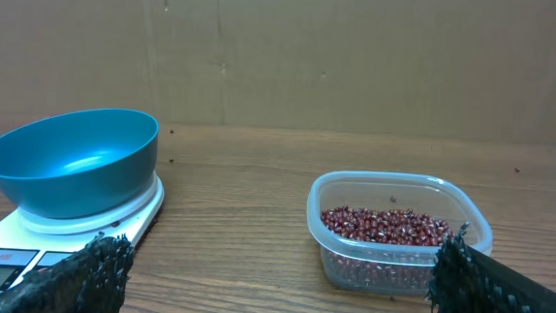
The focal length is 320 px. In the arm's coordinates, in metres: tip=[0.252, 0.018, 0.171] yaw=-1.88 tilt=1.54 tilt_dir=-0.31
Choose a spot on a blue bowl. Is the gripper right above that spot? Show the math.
Blue bowl: at (70, 165)
Where the gripper would land: below the image
Error right in the image ≈ -0.274 m
Error up in the image ≈ 0.270 m
Image right, in the arm's axes = (cos(yaw), sin(yaw)) = (cos(-1.88), sin(-1.88)) = (-0.304, -0.953)
Image up, in the arm's axes = (-sin(yaw), cos(yaw)) = (0.953, -0.304)
Move = error right × image right + error up × image up = -0.274 × (-0.304, -0.953) + 0.270 × (0.953, -0.304) = (0.341, 0.179) m
New position = tip + move = (0.252, 0.018) + (0.341, 0.179) = (0.593, 0.197) m
Length of the move = √(0.341² + 0.179²) = 0.385 m
Lined up (within 0.02 m)? 0.385 ≥ 0.02, so no
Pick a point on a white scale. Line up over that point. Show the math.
White scale: at (31, 240)
Where the gripper would land: below the image
Error right in the image ≈ -0.253 m
Error up in the image ≈ 0.164 m
Image right, in the arm's axes = (cos(yaw), sin(yaw)) = (cos(-1.88), sin(-1.88)) = (-0.304, -0.953)
Image up, in the arm's axes = (-sin(yaw), cos(yaw)) = (0.953, -0.304)
Move = error right × image right + error up × image up = -0.253 × (-0.304, -0.953) + 0.164 × (0.953, -0.304) = (0.233, 0.191) m
New position = tip + move = (0.252, 0.018) + (0.233, 0.191) = (0.485, 0.209) m
Length of the move = √(0.233² + 0.191²) = 0.301 m
Lined up before moving (within 0.02 m)? 0.301 ≥ 0.02, so no
